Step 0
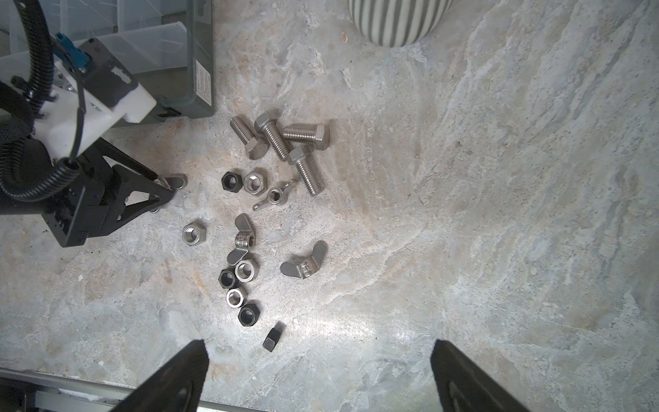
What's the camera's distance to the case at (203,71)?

25.8 cm.

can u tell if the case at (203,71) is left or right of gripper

Left.

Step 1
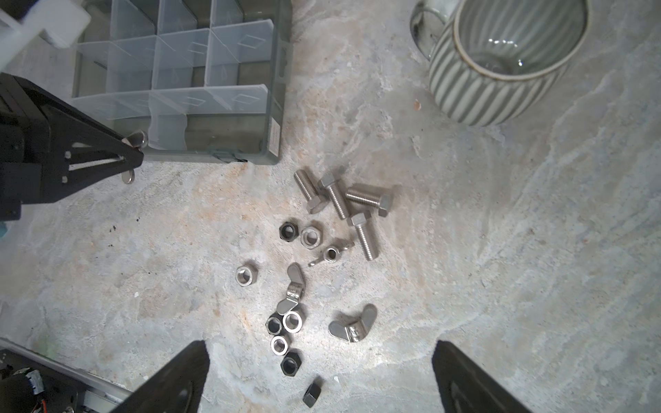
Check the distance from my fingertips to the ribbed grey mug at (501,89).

21.6 cm.

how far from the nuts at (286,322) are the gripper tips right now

19.1 cm.

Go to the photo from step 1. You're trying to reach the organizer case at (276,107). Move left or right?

Left.

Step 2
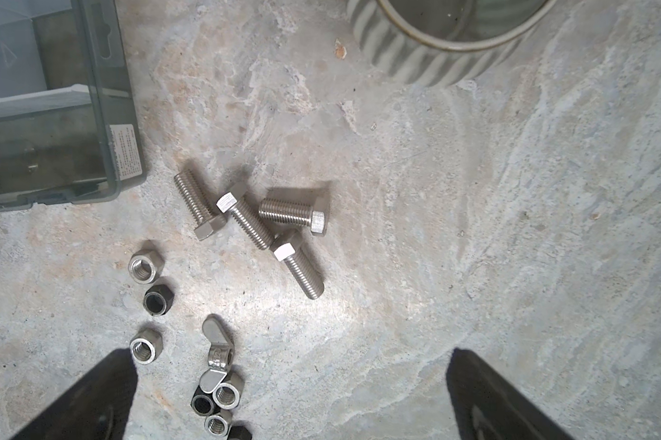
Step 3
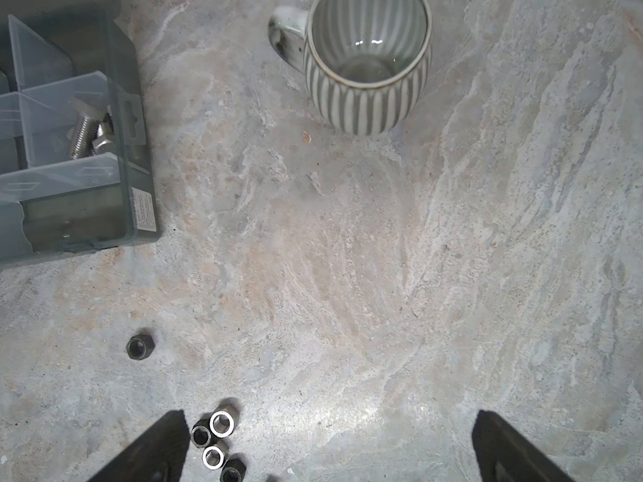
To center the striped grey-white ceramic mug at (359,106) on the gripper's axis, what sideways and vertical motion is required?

2.6 cm to the right, 8.5 cm up.

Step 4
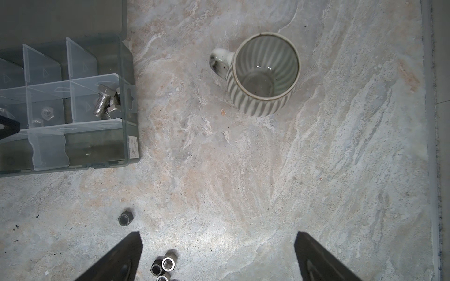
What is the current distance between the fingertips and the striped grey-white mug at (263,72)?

25.1 cm.

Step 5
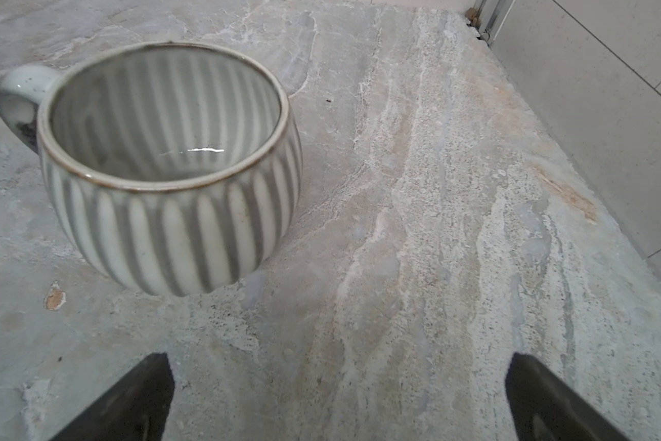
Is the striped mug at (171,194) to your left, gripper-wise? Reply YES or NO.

YES.

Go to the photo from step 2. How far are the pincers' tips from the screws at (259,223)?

14.8 cm.

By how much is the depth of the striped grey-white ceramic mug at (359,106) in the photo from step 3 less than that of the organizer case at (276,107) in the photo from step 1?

4.3 cm.

